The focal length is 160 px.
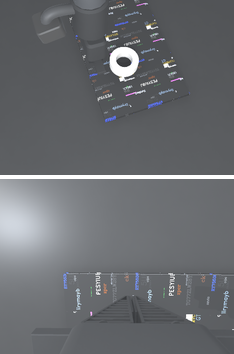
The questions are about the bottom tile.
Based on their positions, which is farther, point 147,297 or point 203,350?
point 147,297

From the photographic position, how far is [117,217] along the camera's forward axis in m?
0.20

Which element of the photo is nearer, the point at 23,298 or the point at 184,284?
the point at 184,284

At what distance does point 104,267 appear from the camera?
21.0 cm

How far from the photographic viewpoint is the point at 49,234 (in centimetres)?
20.7

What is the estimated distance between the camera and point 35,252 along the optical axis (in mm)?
213

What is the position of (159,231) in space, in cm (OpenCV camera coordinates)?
(5.3, -4.3, 19.7)

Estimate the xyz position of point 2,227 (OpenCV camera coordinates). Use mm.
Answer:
(-152, -52, 210)

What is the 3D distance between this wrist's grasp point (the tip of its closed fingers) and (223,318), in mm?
151

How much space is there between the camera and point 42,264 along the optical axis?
0.705 feet

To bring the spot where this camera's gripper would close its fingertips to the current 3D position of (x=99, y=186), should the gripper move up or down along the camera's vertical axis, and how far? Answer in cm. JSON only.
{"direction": "up", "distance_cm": 12.6}

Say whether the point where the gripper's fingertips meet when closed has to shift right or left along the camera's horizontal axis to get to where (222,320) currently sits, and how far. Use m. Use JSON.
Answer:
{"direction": "right", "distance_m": 0.123}

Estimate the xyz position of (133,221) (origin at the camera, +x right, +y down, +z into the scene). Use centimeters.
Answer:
(2.0, -5.7, 19.7)

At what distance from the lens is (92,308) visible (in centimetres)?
21.1

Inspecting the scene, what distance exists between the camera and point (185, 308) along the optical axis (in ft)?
0.66

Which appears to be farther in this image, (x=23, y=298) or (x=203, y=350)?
(x=23, y=298)

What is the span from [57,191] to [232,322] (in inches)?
10.83

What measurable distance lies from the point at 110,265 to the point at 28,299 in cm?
13.0

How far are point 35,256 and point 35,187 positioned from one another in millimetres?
87

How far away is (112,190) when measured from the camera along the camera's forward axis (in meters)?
0.19

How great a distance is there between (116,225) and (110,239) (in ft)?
0.06

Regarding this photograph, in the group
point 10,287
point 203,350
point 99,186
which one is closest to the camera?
point 203,350

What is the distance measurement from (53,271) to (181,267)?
0.17 meters

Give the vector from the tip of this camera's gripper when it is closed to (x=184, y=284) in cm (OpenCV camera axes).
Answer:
(7.3, -0.7, 7.4)

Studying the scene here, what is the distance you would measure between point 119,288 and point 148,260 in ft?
0.17

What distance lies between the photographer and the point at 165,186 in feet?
0.61

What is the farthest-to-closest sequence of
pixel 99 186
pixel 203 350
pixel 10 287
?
pixel 10 287 > pixel 99 186 > pixel 203 350
